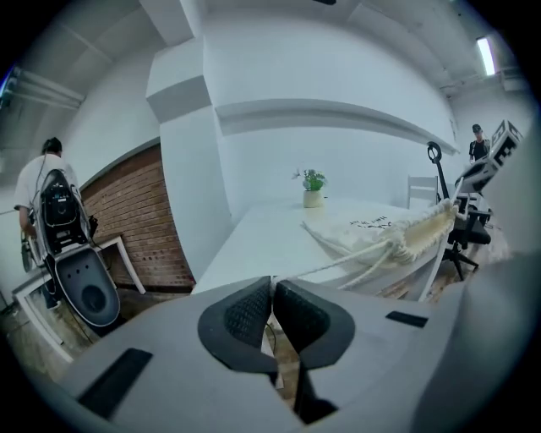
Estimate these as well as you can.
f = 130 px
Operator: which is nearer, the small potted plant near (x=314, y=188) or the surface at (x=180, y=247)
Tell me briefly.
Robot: Should be the small potted plant near (x=314, y=188).
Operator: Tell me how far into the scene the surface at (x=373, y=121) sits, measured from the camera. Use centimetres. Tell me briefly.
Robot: I'd say 92.9 cm.
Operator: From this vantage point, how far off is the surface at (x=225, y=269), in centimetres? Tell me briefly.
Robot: I'd estimate 20.7 cm.
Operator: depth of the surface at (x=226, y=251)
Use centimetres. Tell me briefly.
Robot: That's 27.3 cm.
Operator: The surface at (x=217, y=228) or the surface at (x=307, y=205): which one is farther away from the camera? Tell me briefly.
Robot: The surface at (x=217, y=228), by depth.
